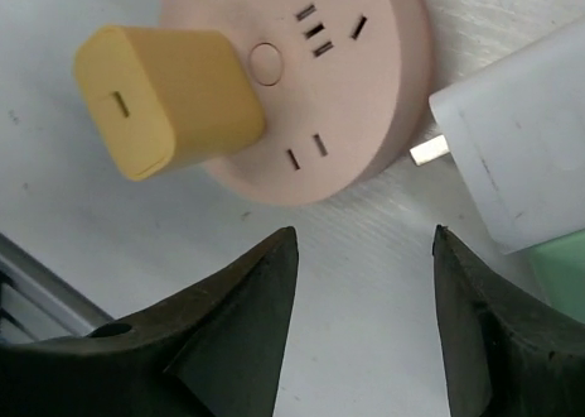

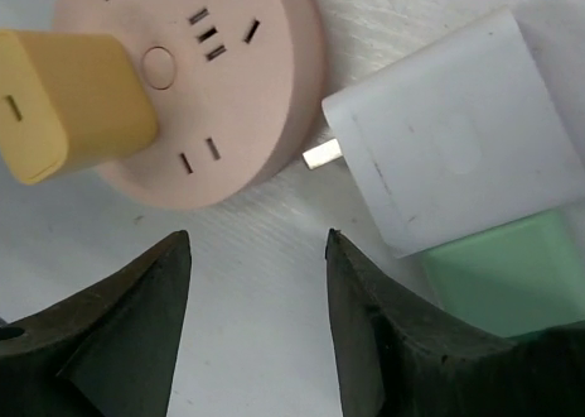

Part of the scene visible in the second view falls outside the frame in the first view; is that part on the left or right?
right
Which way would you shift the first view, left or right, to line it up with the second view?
left
